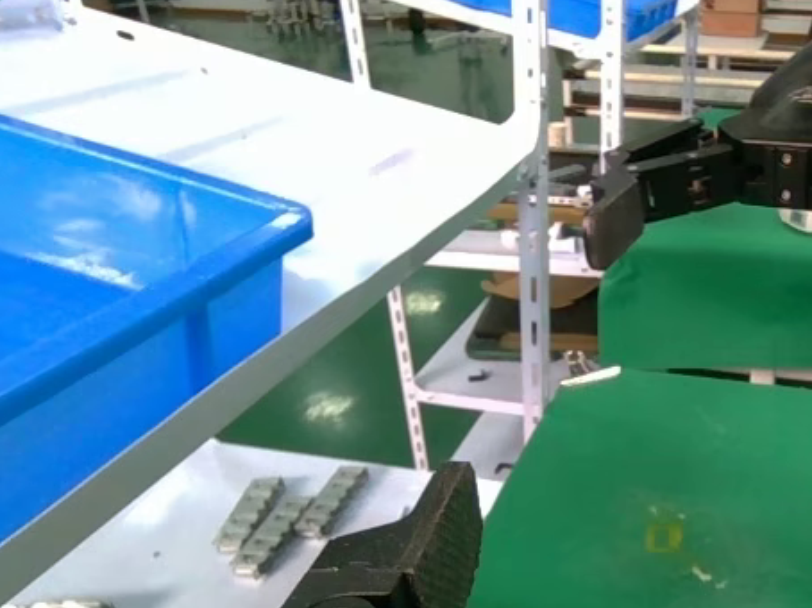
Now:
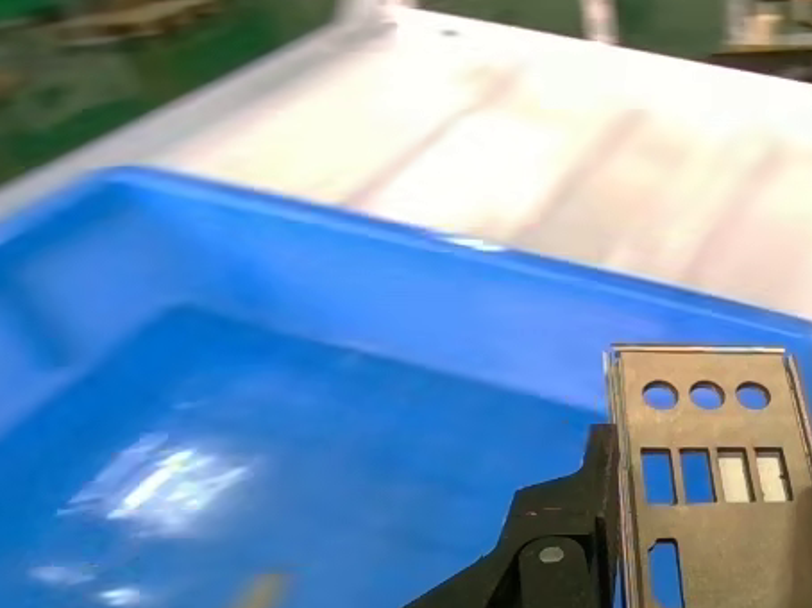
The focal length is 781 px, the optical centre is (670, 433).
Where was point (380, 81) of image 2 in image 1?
[29, 55]
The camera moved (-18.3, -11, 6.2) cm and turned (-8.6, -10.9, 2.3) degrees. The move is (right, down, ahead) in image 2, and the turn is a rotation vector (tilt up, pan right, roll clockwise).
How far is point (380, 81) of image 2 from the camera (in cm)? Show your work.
In image 1: (29, 55)
Lens distortion: small
Without the rotation = (29, 55) rotated by (8.6, 10.9, -2.3) degrees = (193, -17)
Shift in x = 193 - 380 = -187 px
Pixels from centre = 193 - 670 = -477 px
Depth = (focal length · move right - pixels from centre · move ahead) / shift = (781 · (-18.3) - (-477) · 6.2) / (-187) = (-14292.3 - (-2957.4)) / (-187) = -11334.9 / (-187) = 60.6 cm
